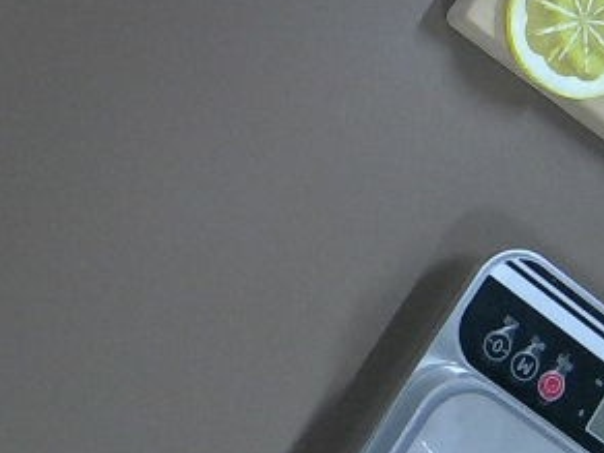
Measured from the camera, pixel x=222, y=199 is 14.5 inches away.
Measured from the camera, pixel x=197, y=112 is 14.3 inches away.
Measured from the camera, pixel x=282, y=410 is 15.2 inches away.
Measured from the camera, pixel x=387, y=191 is 15.4 inches away.
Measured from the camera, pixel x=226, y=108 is 14.4 inches away.
